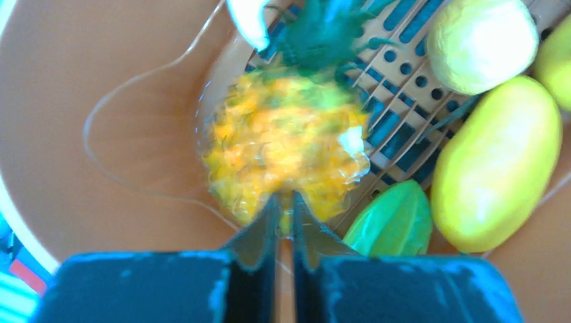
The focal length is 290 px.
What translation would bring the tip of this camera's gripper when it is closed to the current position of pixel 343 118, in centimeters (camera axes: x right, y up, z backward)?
(2.9, 4.1, -0.1)

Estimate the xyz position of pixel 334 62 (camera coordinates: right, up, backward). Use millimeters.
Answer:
(26, 58, -169)

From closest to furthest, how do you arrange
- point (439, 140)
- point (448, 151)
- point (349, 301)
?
point (349, 301) → point (448, 151) → point (439, 140)

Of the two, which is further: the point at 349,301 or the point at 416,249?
the point at 416,249

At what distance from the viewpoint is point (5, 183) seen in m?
0.113

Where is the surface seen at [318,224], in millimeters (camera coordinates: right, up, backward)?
(10, -21, -99)

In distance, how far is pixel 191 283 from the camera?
0.032 metres

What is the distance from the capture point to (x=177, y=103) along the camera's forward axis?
0.226 meters

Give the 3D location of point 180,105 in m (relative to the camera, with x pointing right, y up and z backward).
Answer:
(-0.087, 0.045, -0.230)

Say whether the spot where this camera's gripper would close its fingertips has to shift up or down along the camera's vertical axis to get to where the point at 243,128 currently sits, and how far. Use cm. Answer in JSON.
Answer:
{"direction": "up", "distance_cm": 3.6}

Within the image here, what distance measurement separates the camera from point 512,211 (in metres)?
0.173

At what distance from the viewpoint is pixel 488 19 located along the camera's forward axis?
16.2cm

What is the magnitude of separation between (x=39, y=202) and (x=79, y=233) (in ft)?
0.067

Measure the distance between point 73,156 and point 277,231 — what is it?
117mm

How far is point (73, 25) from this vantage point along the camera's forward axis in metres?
0.128

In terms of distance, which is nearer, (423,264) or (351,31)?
(423,264)

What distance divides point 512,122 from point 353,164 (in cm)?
10.3

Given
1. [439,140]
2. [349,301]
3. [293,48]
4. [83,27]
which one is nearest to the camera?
[349,301]

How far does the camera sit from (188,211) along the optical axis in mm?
189

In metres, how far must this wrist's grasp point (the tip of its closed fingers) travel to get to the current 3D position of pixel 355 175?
0.040

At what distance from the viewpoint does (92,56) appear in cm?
14.5

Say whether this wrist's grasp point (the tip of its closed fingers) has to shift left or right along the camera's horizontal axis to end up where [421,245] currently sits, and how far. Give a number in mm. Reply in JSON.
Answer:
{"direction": "right", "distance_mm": 83}

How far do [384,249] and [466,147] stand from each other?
82 millimetres

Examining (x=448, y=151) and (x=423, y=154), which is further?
(x=423, y=154)

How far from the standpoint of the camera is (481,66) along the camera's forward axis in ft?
0.558

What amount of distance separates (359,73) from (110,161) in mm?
178
